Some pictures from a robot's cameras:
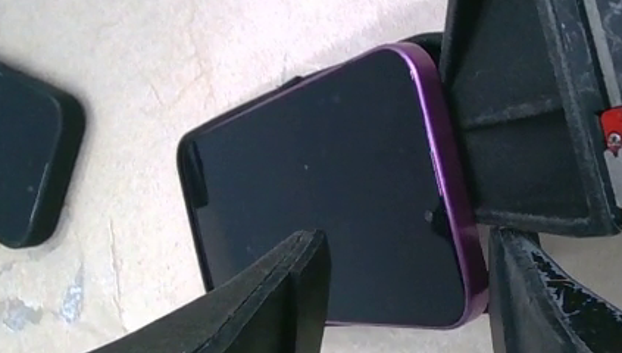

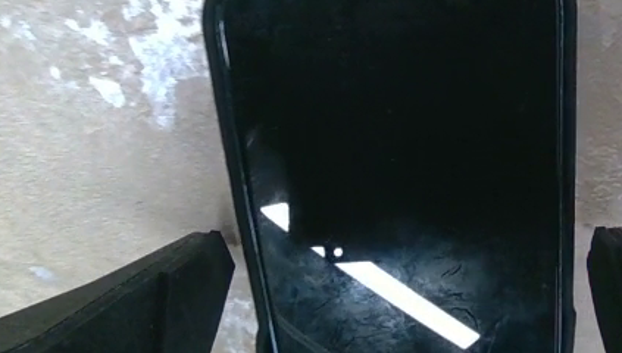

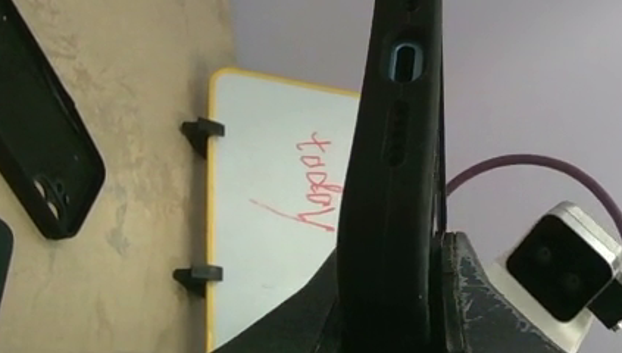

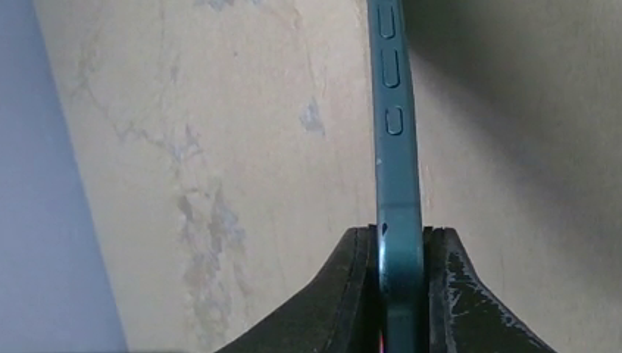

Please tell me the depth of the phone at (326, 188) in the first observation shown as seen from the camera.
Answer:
The depth is 18.0 cm.
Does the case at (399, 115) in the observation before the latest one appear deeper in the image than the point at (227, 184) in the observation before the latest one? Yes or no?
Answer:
No.
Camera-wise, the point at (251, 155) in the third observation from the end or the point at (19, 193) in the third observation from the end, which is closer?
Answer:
The point at (251, 155) in the third observation from the end is closer.
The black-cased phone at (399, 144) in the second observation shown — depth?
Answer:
13.8 cm, roughly.
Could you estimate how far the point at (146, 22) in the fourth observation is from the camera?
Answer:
Around 40.3 cm.
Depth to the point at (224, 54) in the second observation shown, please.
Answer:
Maybe 13.4 cm.
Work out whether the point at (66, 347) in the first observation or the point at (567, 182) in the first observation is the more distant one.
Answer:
The point at (66, 347) in the first observation sits farther back.
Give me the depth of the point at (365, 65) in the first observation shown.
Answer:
I'd estimate 15.6 cm.
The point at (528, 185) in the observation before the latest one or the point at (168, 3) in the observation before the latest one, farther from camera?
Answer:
The point at (528, 185) in the observation before the latest one is farther.
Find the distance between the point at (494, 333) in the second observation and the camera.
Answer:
I'd say 15.4 cm.
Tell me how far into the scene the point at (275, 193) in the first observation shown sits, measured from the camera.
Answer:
It's about 20.2 cm away.
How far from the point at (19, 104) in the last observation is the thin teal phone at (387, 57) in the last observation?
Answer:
About 52.5 cm apart.
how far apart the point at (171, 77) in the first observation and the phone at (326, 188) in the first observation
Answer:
13.4 cm or so.
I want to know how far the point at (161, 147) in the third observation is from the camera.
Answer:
Looks like 61.2 cm.
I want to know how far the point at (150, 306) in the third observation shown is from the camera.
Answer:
I'd say 55.1 cm.
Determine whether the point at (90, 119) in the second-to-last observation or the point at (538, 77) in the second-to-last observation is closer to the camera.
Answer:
Closer: the point at (90, 119) in the second-to-last observation
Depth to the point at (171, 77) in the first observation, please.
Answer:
The point at (171, 77) in the first observation sits about 28.8 cm away.
